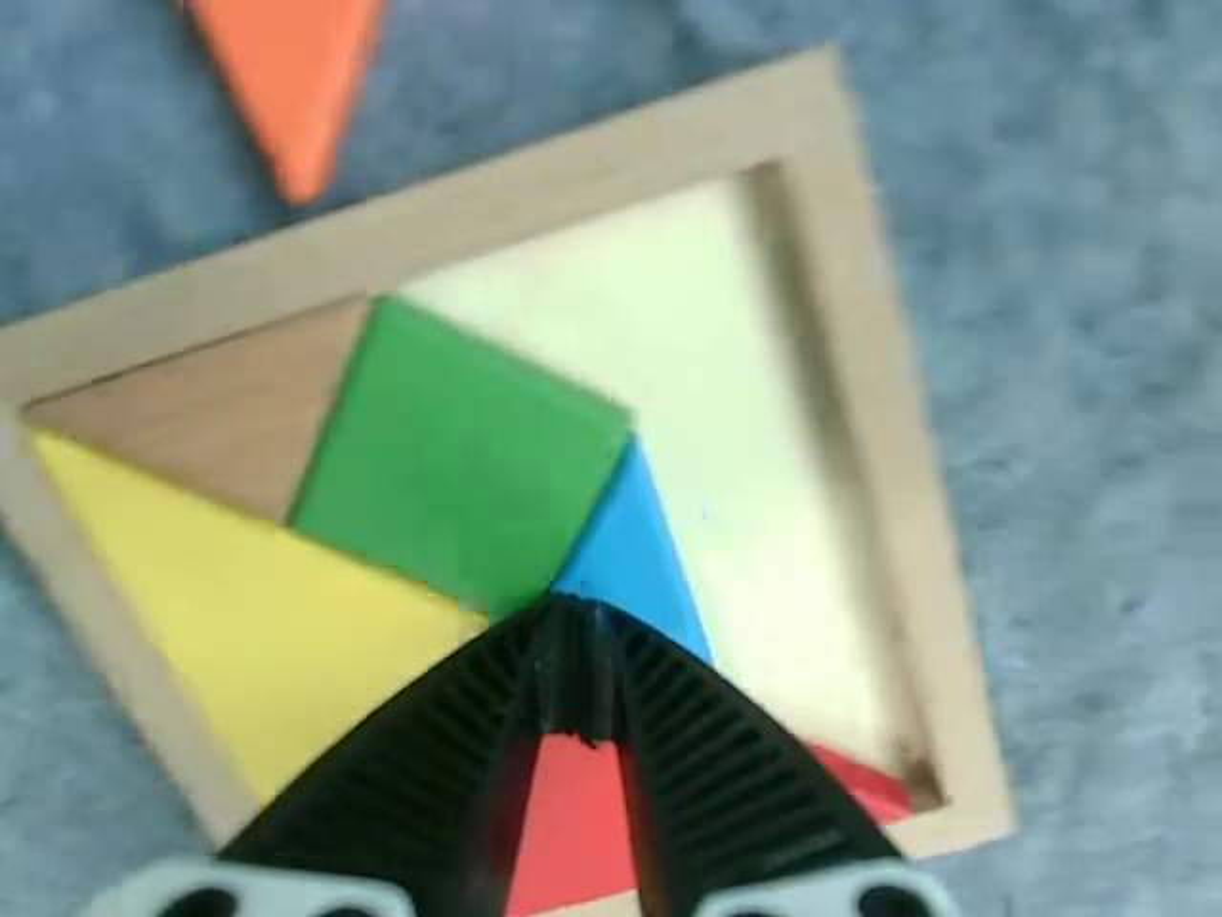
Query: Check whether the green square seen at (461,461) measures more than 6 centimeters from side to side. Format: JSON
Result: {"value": false}
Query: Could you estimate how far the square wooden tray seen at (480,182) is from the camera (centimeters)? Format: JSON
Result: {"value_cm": 9.8}
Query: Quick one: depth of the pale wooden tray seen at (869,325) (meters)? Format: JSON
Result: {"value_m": 0.106}
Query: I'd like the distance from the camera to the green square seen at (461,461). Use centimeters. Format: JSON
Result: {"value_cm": 10.9}
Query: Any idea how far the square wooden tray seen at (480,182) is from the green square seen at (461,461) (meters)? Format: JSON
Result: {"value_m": 0.034}
